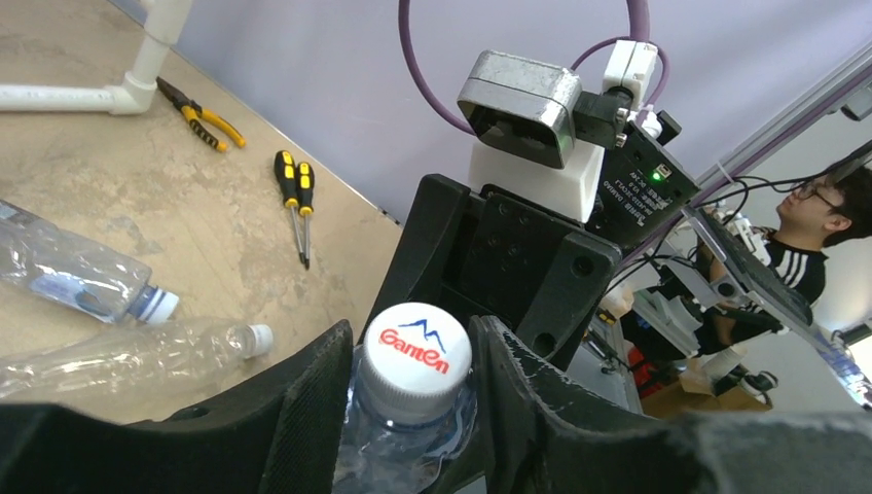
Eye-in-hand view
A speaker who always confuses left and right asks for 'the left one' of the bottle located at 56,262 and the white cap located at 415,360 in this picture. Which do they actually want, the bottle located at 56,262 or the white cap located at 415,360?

The white cap.

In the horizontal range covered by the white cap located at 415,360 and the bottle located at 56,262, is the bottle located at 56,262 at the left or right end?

Left.

